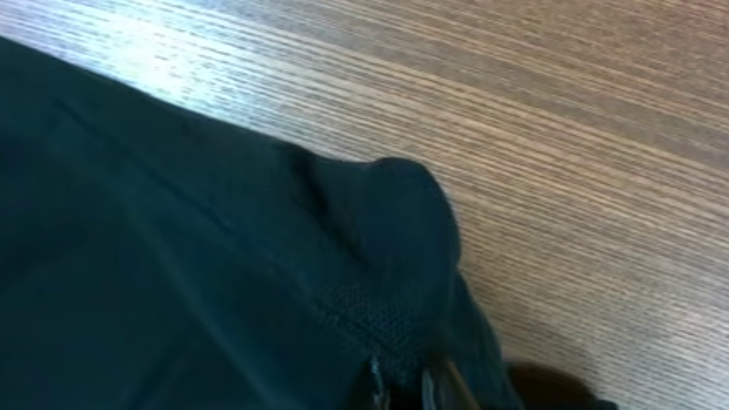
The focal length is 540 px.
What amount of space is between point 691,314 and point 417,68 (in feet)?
0.46

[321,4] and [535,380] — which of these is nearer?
[535,380]

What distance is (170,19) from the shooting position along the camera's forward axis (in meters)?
0.23

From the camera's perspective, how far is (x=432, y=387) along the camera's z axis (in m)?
0.08

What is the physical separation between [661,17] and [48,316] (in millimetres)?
291

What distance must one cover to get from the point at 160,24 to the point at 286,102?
0.07 meters

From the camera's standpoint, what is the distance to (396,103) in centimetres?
21.4

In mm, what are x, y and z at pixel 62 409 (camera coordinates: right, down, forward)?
(-132, 89, 253)

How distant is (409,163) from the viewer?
212mm

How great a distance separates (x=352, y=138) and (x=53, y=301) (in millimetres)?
157

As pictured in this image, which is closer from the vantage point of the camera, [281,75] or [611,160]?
[611,160]

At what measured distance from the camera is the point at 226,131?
0.23 m

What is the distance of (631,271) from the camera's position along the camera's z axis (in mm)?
194

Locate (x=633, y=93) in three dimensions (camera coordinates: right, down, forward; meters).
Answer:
(0.104, -0.043, 0.197)

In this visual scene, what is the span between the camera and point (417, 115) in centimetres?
21.2

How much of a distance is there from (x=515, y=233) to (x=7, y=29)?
23.7 cm

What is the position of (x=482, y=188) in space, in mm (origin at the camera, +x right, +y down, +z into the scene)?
(46, -7, 206)

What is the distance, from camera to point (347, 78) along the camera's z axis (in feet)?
0.72

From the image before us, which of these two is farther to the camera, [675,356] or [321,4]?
[321,4]

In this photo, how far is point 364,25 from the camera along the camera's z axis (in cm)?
21.9
